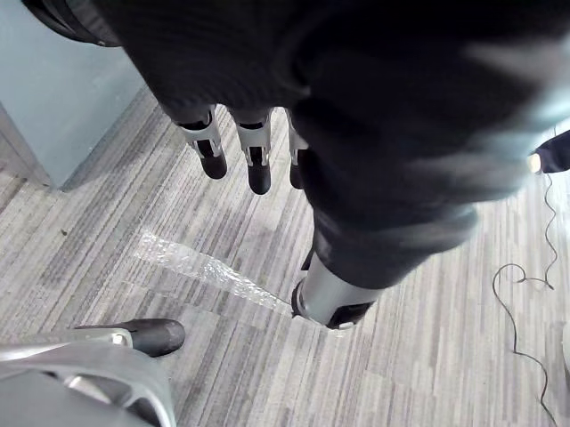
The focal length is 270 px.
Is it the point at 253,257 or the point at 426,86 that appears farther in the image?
the point at 253,257

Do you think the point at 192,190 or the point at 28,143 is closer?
the point at 28,143

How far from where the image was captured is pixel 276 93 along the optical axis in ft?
0.209

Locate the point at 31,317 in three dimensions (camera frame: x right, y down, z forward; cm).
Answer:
(-47.6, 17.4, 49.0)

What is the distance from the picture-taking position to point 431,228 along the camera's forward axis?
0.074 meters

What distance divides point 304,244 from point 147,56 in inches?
25.79

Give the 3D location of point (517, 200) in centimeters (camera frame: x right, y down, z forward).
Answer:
(111.4, -10.7, 133.8)

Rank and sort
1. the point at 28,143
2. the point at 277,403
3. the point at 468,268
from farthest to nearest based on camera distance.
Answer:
the point at 468,268, the point at 277,403, the point at 28,143

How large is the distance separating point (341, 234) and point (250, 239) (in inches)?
22.76

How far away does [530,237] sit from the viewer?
1350mm

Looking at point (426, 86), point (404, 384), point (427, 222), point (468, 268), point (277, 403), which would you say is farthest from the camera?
point (468, 268)

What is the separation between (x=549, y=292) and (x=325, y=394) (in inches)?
56.17

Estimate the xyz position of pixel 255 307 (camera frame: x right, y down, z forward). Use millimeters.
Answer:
(-86, 197, 621)

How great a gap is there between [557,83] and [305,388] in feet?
2.359

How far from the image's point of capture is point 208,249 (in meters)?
0.610

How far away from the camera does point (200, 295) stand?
58.1cm

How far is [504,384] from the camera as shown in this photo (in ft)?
3.460

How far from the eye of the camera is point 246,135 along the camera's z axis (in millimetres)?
163

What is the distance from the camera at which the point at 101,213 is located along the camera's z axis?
560mm

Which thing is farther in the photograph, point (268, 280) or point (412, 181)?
point (268, 280)

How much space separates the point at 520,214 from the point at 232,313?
148.4cm

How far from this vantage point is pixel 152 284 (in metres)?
0.557
